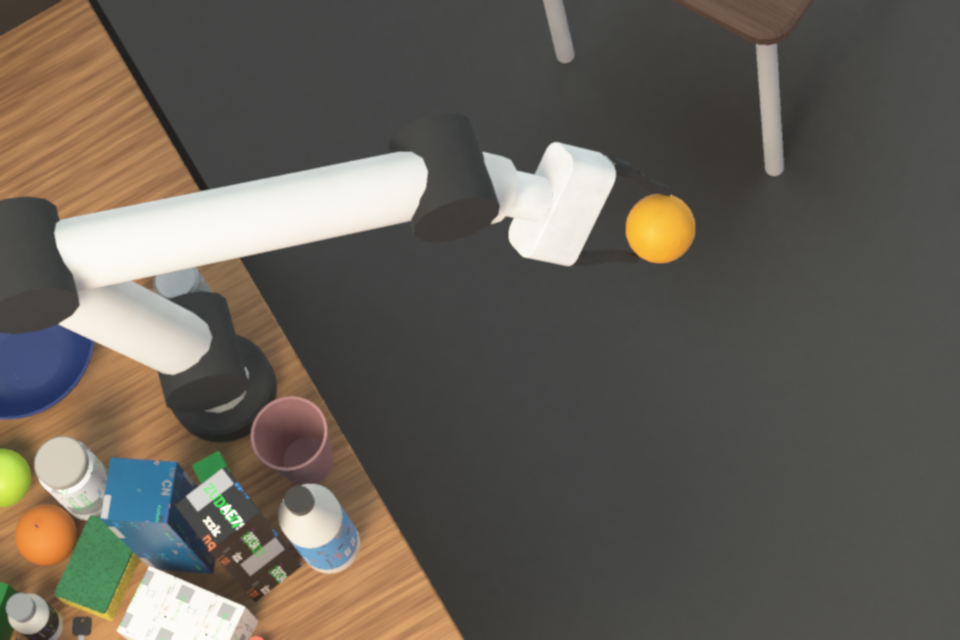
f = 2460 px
Prompt: Please report the distance between the lens and the box at (238, 534).
1. 4.07 m 2. 6.50 m 3. 1.60 m 4. 2.55 m
Response: 4

Prompt: Please report the distance between the lens and pixel (850, 523).
1. 3.52 m 2. 1.63 m
Response: 1

Prompt: Please report the distance between the lens and pixel (638, 97).
1. 3.80 m 2. 2.12 m
Response: 1

Prompt: Please report the distance between the lens and pixel (116, 97).
1. 1.67 m 2. 2.99 m 3. 0.93 m 4. 5.35 m
Response: 2

